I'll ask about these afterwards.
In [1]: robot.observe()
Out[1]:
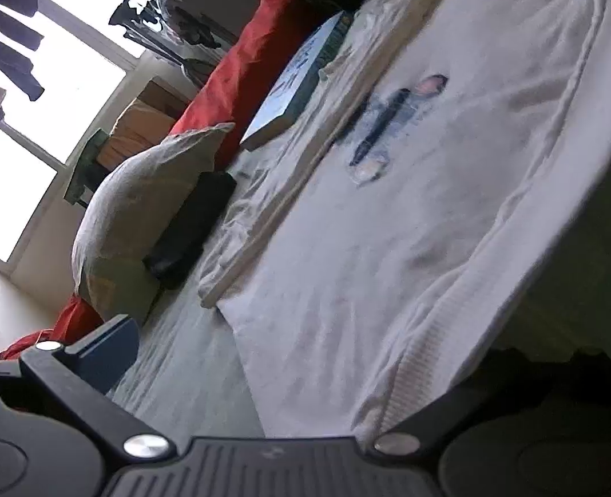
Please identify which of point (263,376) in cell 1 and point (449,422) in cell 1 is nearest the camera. point (449,422) in cell 1
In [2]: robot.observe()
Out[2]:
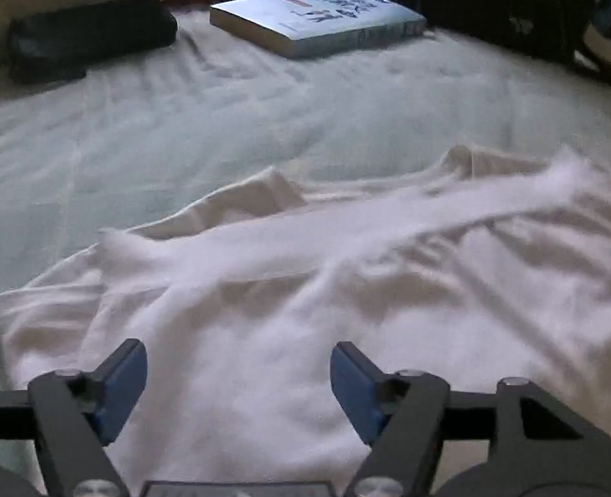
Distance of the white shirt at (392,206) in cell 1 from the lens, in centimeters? 24.0 cm
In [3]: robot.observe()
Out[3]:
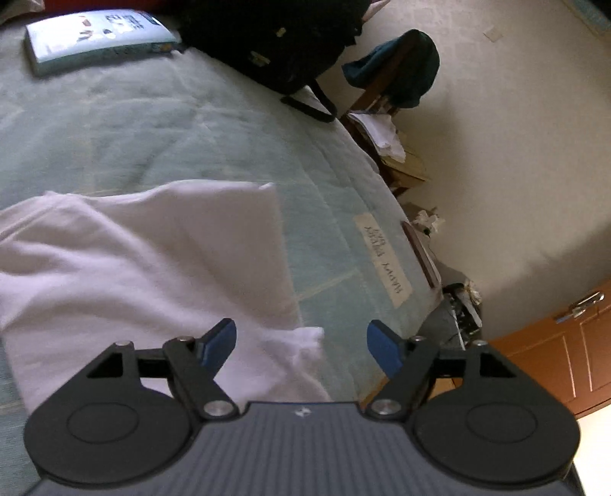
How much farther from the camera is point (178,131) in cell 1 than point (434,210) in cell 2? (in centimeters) 77.5 cm
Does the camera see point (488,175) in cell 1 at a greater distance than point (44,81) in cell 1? no
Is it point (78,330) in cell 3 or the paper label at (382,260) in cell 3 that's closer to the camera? point (78,330) in cell 3
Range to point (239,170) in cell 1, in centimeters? 72.6 cm
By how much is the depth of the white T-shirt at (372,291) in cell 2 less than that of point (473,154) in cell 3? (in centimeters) 95.5 cm
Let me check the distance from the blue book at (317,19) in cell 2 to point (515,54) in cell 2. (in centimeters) 32.5 cm
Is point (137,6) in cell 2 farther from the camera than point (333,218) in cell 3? yes
